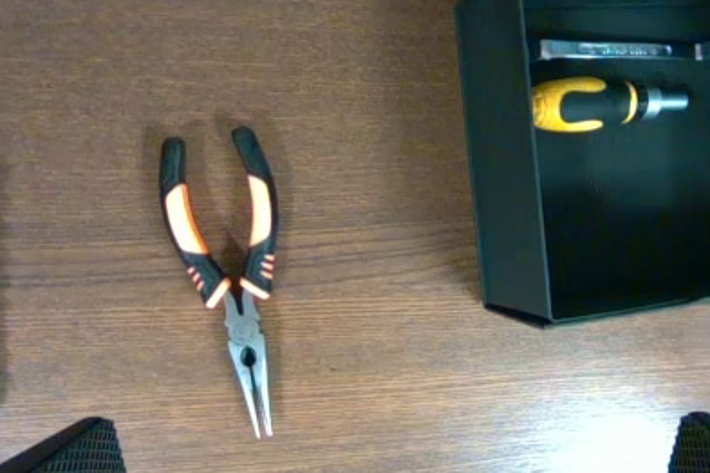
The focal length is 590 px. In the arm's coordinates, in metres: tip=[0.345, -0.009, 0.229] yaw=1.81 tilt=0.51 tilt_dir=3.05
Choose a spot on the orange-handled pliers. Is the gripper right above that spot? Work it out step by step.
Orange-handled pliers: at (244, 329)
Going straight down, the gripper lands at: (321, 310)
Offset right in the picture ≈ -0.041 m
Offset up in the picture ≈ -0.008 m
Picture right, in the arm's axes = (cos(yaw), sin(yaw)) = (cos(1.81), sin(1.81)) = (-0.237, 0.972)
Picture up, in the arm's axes = (-sin(yaw), cos(yaw)) = (-0.972, -0.237)
Move = offset right × picture right + offset up × picture up = -0.041 × (-0.237, 0.972) + (-0.008) × (-0.972, -0.237) = (0.017, -0.038) m
New position = tip + move = (0.345, -0.009) + (0.017, -0.038) = (0.362, -0.047) m
Length of the move = √(0.017² + (-0.038)²) = 0.042 m
Lined up (within 0.02 m)? 0.042 ≥ 0.02, so no
